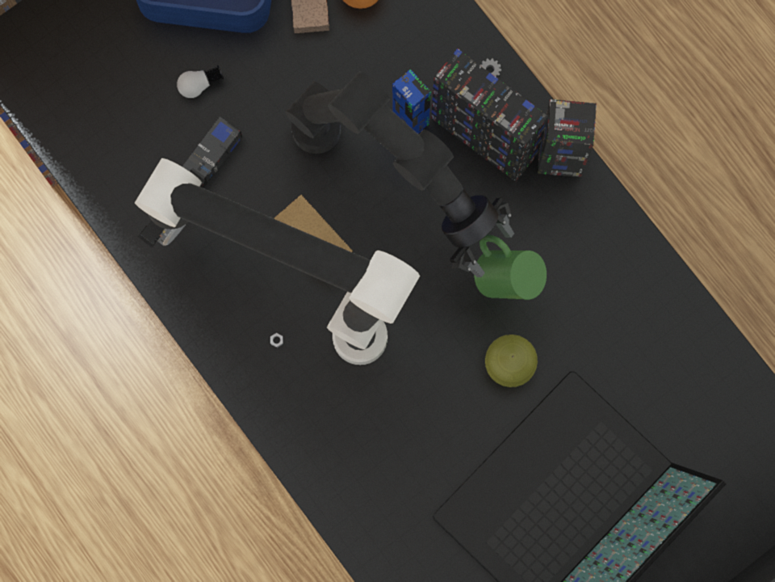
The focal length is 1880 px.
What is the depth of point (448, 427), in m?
2.980
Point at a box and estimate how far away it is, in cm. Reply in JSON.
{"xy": [412, 101], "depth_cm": 289.0}
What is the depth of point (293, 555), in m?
3.866
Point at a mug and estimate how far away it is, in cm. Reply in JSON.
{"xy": [509, 272], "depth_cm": 280.2}
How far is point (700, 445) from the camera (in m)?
2.972
